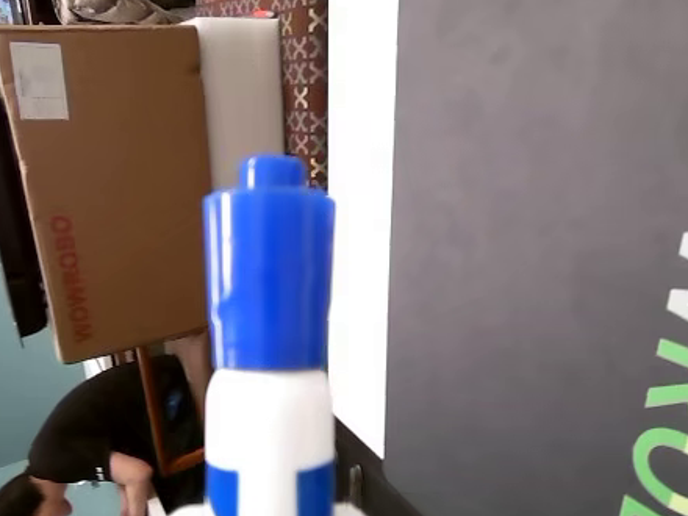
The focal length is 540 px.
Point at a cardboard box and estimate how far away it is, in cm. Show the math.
Position in the image: (102, 99)
Edge pixels: (25, 196), (207, 154)
Size in the image = √((207 − 25)² + (196 − 154)²) = 187 px
Actual size ≈ 21.0 cm
Distance = focal length × actual size ÷ size in the image = 540 × 21.0 ÷ 187 = 60.6 cm
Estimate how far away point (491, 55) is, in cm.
28.0
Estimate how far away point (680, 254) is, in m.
0.22
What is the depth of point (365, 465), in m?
0.46
